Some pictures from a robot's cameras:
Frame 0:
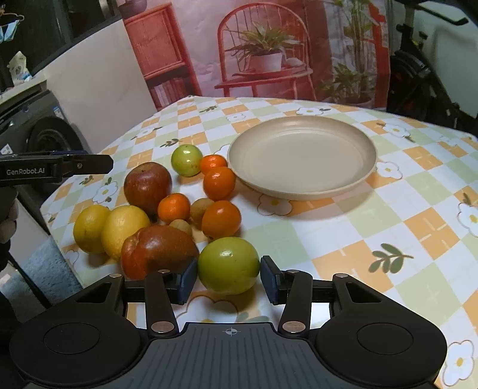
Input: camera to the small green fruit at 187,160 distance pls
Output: From where the picture was taken, the small green fruit at 187,160 is about 288 millimetres away.
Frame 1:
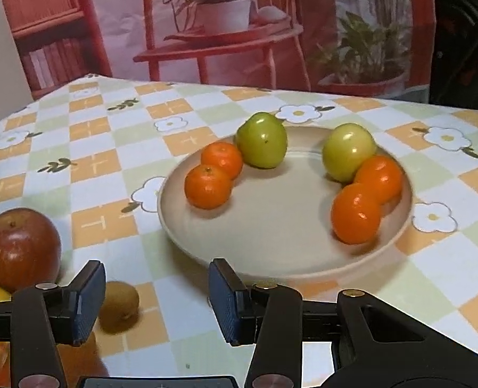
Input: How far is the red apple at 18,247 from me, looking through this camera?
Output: In this image, the depth of the red apple at 18,247 is roughly 225 millimetres.
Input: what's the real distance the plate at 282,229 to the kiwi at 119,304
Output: distance from the plate at 282,229 to the kiwi at 119,304 is roughly 129 millimetres
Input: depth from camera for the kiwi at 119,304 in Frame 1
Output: The z-distance from the camera to the kiwi at 119,304 in Frame 1 is 224 millimetres.
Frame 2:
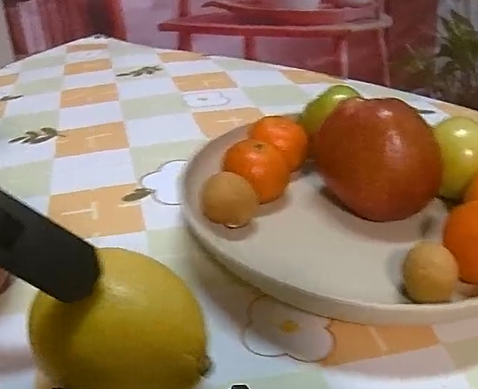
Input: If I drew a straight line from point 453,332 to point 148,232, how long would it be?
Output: The distance of point 453,332 from point 148,232 is about 160 millimetres.
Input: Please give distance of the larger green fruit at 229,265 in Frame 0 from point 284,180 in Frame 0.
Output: Measured point to point, the larger green fruit at 229,265 in Frame 0 and point 284,180 in Frame 0 are 159 millimetres apart.
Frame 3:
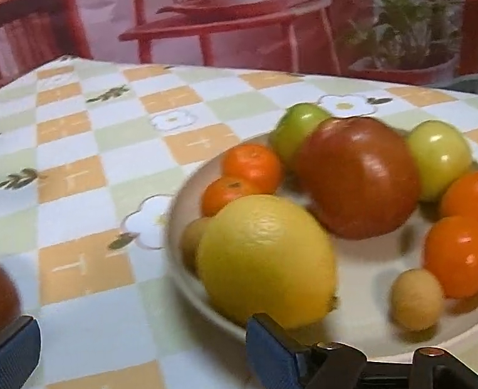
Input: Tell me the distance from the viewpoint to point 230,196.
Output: The distance from the camera to point 230,196 is 250 millimetres.
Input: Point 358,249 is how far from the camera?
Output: The distance from the camera to point 358,249 is 246 millimetres.
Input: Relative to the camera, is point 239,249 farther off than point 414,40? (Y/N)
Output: N
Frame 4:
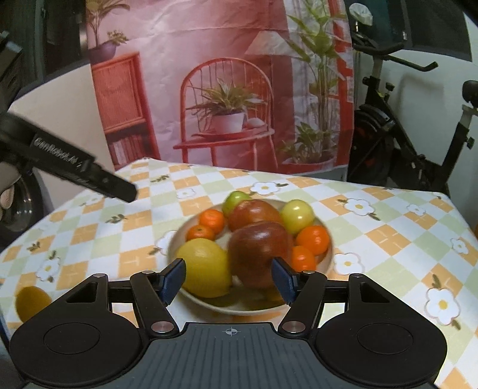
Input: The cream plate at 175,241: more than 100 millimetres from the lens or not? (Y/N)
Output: Y
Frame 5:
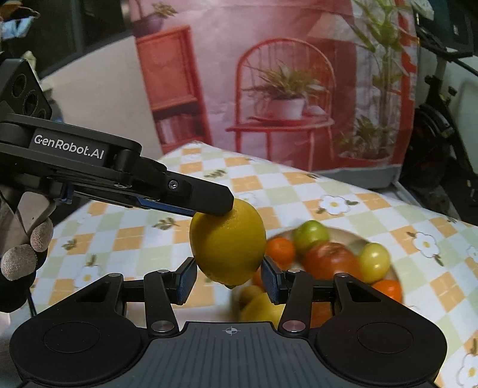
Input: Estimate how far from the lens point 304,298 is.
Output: Point 304,298 sits 73 millimetres from the camera.
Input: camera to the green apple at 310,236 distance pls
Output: In this image, the depth of the green apple at 310,236 is roughly 245 millimetres.
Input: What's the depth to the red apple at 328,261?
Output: In this image, the depth of the red apple at 328,261 is roughly 195 millimetres.
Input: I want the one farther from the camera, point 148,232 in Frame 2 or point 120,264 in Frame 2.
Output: Looking at point 148,232 in Frame 2 and point 120,264 in Frame 2, the one further back is point 148,232 in Frame 2.
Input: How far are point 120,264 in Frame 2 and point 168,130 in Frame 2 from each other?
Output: The actual distance between point 120,264 in Frame 2 and point 168,130 in Frame 2 is close to 263 millimetres.
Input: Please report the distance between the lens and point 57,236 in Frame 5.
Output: The z-distance from the camera to point 57,236 in Frame 5 is 375 millimetres.
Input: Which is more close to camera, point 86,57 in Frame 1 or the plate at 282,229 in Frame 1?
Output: Looking at point 86,57 in Frame 1 and the plate at 282,229 in Frame 1, what sits nearer the lens is the plate at 282,229 in Frame 1.
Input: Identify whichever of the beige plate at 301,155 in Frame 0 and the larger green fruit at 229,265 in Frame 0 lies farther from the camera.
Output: When the beige plate at 301,155 in Frame 0 and the larger green fruit at 229,265 in Frame 0 are compared by camera distance, the farther is the beige plate.
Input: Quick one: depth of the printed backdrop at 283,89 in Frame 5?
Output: The camera's distance to the printed backdrop at 283,89 in Frame 5 comes out to 743 millimetres.
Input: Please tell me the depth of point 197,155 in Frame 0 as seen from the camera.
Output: The distance from the camera to point 197,155 in Frame 0 is 292 millimetres.
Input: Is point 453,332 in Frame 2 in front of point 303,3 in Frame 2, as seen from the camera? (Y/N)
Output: Y
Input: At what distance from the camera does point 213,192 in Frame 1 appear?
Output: The depth of point 213,192 in Frame 1 is 307 millimetres.
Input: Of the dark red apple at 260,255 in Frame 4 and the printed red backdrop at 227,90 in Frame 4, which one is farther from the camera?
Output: Out of the printed red backdrop at 227,90 in Frame 4 and the dark red apple at 260,255 in Frame 4, the one further from the camera is the printed red backdrop.
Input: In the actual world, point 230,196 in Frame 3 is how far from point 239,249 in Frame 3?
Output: Measured point to point, point 230,196 in Frame 3 and point 239,249 in Frame 3 are 65 millimetres apart.
